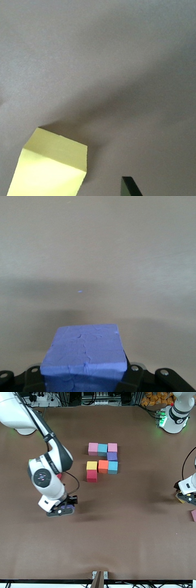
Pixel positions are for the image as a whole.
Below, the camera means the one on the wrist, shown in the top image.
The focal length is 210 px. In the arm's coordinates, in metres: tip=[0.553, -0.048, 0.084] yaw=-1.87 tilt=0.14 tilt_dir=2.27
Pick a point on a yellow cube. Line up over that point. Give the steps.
Yellow cube: at (49, 172)
Spot straight below the gripper: (64, 167)
Offset right in the picture ≈ -0.015 m
Offset up in the picture ≈ -0.007 m
Picture right, in the arm's axes = (cos(yaw), sin(yaw)) = (cos(-1.87), sin(-1.87)) = (-0.295, -0.956)
Picture up, in the arm's axes = (-sin(yaw), cos(yaw)) = (0.956, -0.295)
Move = offset right × picture right + offset up × picture up = -0.015 × (-0.295, -0.956) + (-0.007) × (0.956, -0.295) = (-0.002, 0.016) m
Goal = tip + move = (0.553, -0.048) + (-0.002, 0.016) = (0.551, -0.032) m
Distance to move = √((-0.002)² + 0.016²) = 0.016 m
Lined up to begin with (within 0.02 m)? 0.016 < 0.02, so yes
